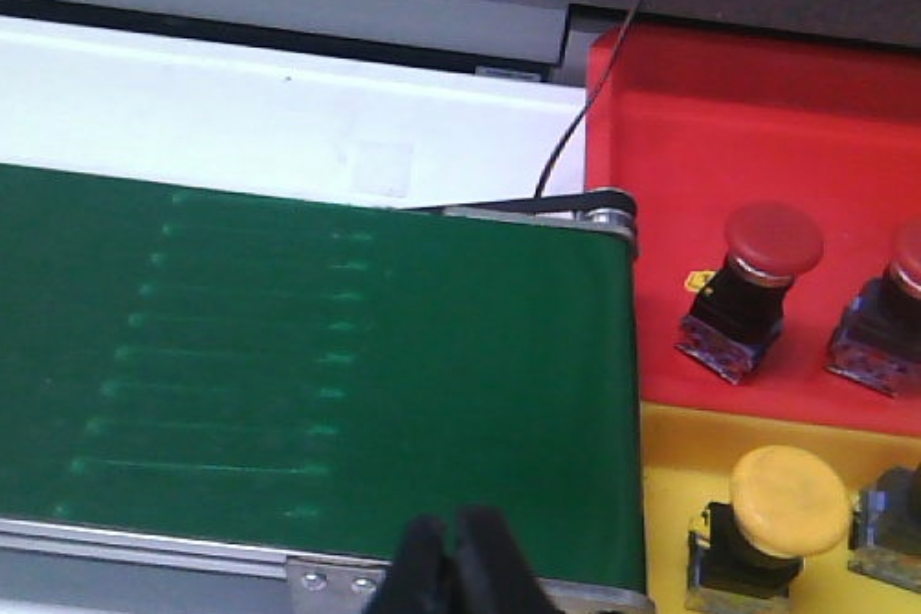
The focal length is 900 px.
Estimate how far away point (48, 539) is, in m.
0.280
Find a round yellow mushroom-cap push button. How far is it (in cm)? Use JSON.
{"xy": [791, 506], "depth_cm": 28.6}
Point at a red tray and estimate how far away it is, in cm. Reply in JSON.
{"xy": [710, 121], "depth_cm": 51.7}
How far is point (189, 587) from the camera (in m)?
0.313
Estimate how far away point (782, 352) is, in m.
0.419
